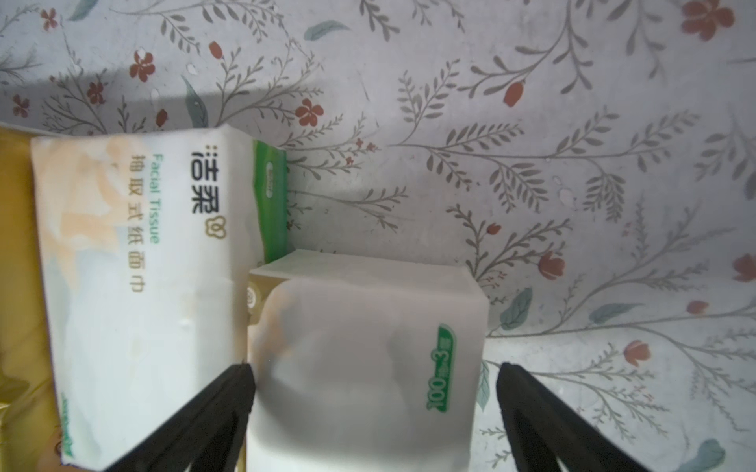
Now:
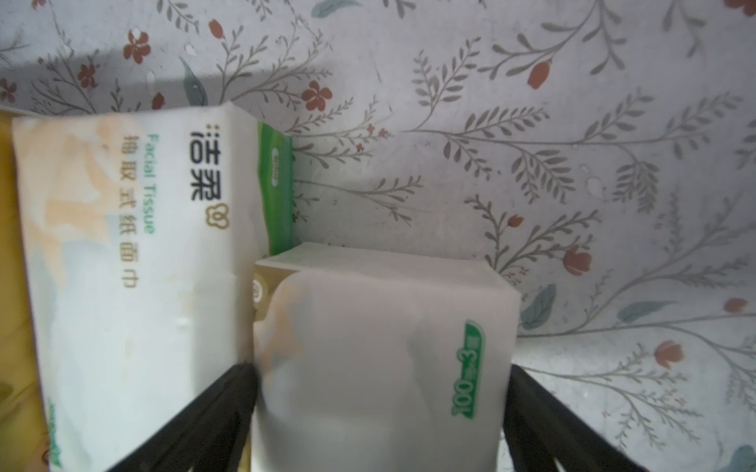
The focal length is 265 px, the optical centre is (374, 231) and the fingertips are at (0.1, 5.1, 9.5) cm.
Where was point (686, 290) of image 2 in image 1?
[652, 293]
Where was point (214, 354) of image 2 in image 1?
[214, 353]
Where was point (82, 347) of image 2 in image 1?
[94, 346]
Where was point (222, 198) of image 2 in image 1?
[220, 211]
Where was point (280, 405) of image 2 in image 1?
[273, 399]
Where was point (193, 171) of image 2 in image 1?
[194, 187]
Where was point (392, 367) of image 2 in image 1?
[373, 367]
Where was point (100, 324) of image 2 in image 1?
[111, 325]
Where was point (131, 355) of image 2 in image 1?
[138, 353]
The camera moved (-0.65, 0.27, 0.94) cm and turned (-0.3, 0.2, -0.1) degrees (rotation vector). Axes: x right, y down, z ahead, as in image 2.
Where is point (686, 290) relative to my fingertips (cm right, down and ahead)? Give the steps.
In image 1: (652, 293)
Lens distortion: small
With the camera's turn undone = (652, 293) rotated by (0.3, -0.2, 0.1) degrees = (650, 292)
Parallax in x = 650 − 686 = -36 px
Pixels from centre = 650 − 374 = 276 px
Depth = (focal length × move right − pixels from centre × move ahead) ÷ parallax = (265 × (-0.65) − 276 × 0.94) ÷ (-36) = (-172.25 − 259.44) ÷ (-36) = -431.69 ÷ (-36) = 12.0 cm
Right of the camera ≈ 14.2 cm
Down from the camera ≈ 2.5 cm
From the fingertips = (right, down, depth) − fingertips = (14.2, 2.5, 12.0) − (0.1, 5.1, 9.5) = (14.1, -2.6, 2.5) cm
Would closing now pinch that exact spot? no
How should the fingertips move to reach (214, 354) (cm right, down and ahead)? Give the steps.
In image 1: (214, 353)
Lens distortion: small
With the camera's turn undone = (214, 353) rotated by (0.3, -0.2, 0.1) degrees = (213, 351)
Parallax in y = 351 − 354 = -3 px, too small to triangulate
Estimated depth ≈ 9.2 cm
Right of the camera ≈ -5.6 cm
Down from the camera ≈ 4.0 cm
From the fingertips = (right, down, depth) − fingertips = (-5.6, 4.0, 9.2) − (0.1, 5.1, 9.5) = (-5.7, -1.1, -0.3) cm
Would closing now pinch that exact spot? no
